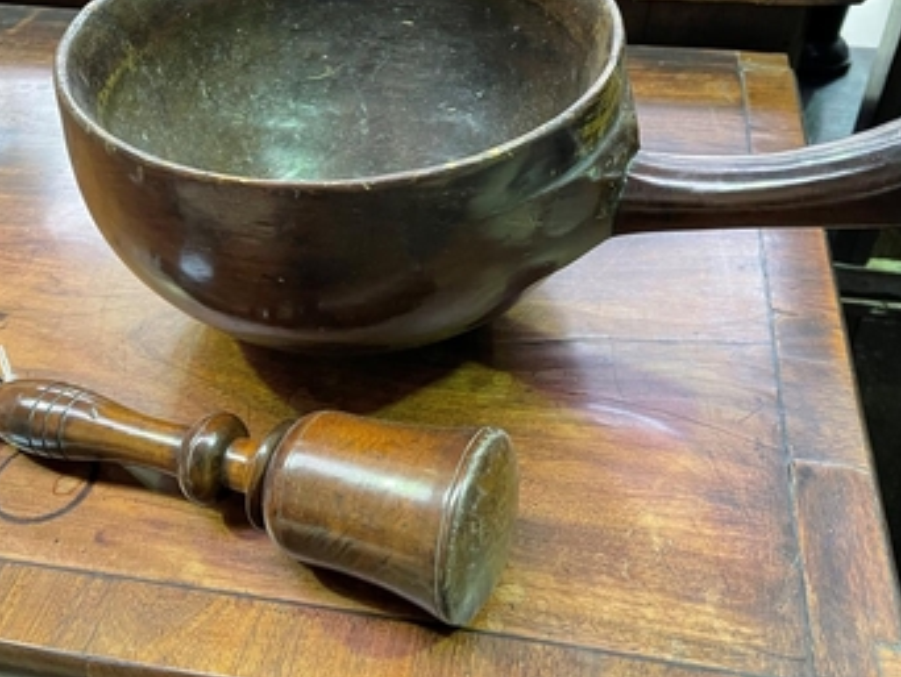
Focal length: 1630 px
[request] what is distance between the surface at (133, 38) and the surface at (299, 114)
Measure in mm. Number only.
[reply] 121
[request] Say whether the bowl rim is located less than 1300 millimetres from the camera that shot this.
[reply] yes
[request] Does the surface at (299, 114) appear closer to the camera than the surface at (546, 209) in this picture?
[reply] no
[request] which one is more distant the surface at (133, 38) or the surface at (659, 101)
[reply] surface at (659, 101)
